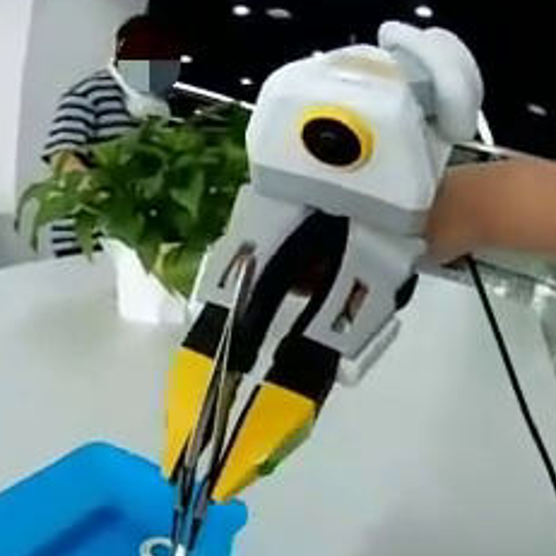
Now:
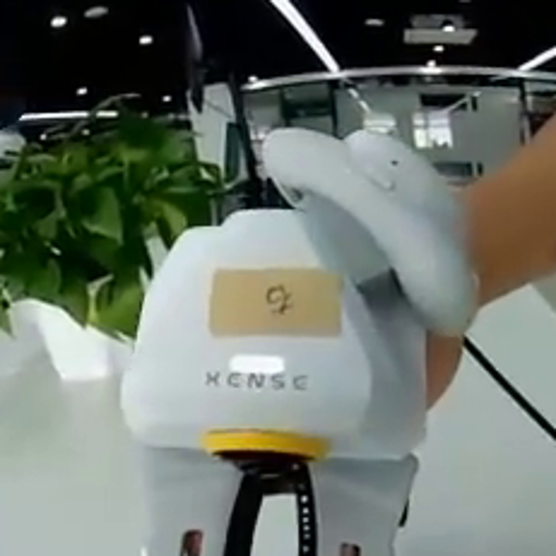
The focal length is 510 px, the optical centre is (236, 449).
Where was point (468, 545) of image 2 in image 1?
[357, 519]
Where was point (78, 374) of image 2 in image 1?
[134, 315]
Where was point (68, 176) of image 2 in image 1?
[178, 153]
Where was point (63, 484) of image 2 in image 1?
[82, 382]
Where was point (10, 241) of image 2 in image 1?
[114, 188]
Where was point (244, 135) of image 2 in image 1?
hidden
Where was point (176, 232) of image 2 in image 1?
hidden
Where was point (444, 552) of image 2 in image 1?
[334, 516]
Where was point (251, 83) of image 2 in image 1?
hidden
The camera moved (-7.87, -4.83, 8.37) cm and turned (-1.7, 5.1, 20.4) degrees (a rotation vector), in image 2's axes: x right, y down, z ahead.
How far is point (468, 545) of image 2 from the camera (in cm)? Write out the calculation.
In image 1: (357, 519)
Lens distortion: too large to triangulate
Depth ≈ 29.8 cm
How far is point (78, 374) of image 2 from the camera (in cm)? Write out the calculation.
In image 1: (134, 315)
Lens distortion: too large to triangulate
Depth ≈ 64.3 cm
